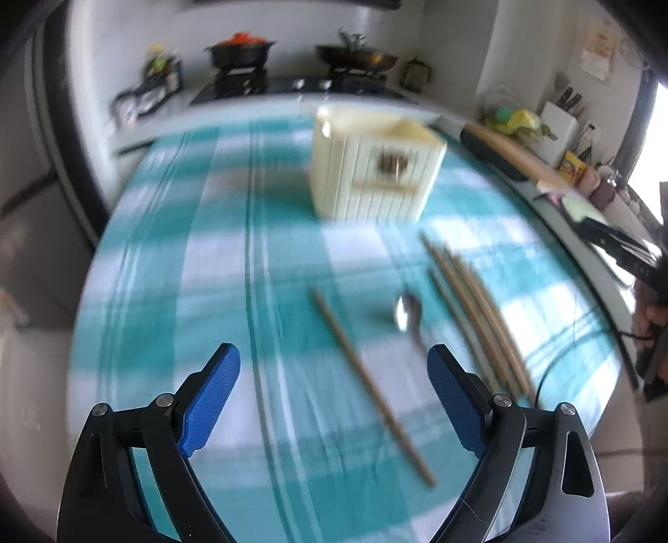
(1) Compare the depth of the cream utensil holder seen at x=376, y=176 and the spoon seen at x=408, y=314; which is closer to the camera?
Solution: spoon
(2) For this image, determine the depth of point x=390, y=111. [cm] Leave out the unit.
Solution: 64.3
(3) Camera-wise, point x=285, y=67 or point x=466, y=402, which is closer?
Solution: point x=466, y=402
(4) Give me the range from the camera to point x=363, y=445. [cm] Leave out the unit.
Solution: 17.9
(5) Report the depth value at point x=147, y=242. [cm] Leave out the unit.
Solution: 28.5
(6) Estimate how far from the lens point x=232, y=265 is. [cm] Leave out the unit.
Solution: 27.9
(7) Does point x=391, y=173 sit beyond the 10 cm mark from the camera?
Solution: yes
